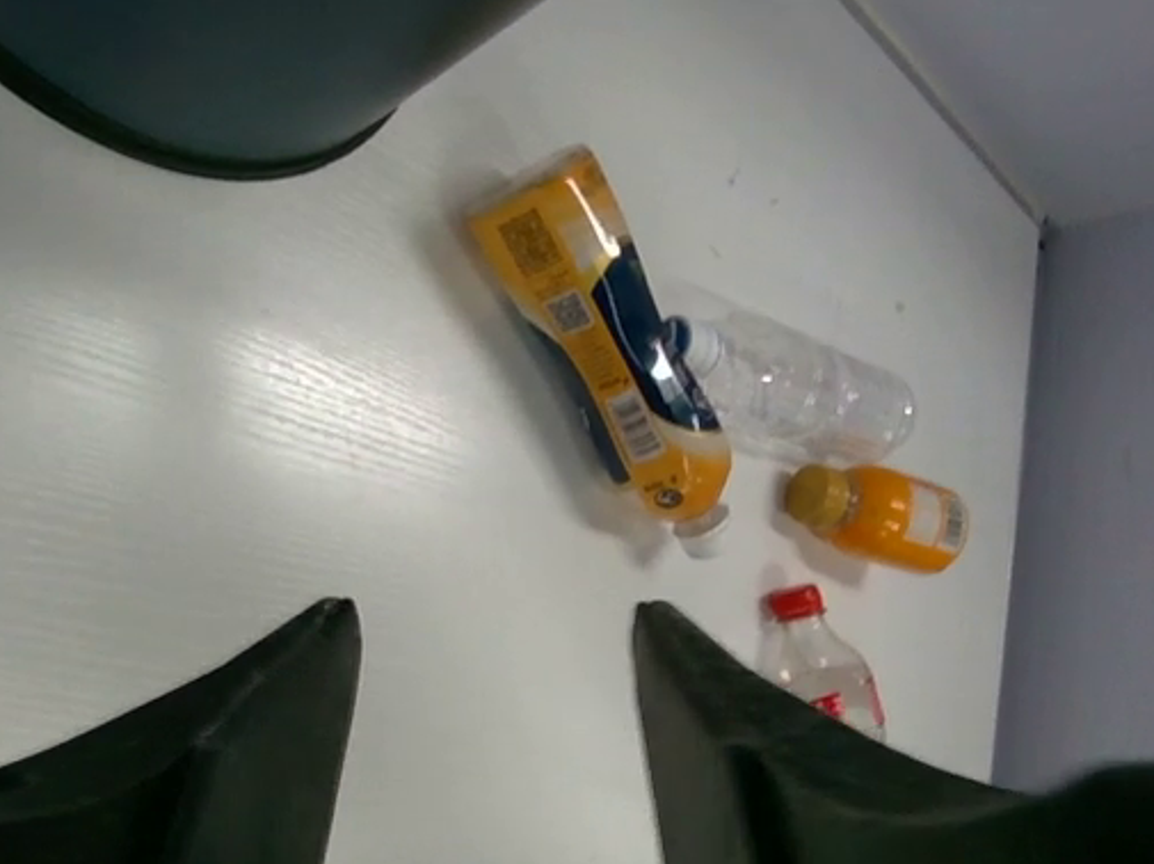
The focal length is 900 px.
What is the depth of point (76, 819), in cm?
6.2
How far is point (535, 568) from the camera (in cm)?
44.7
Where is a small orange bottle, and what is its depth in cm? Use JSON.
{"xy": [880, 513], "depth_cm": 56.0}
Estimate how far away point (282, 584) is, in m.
0.362
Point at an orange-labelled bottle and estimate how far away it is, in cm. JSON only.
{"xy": [597, 346], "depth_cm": 40.6}
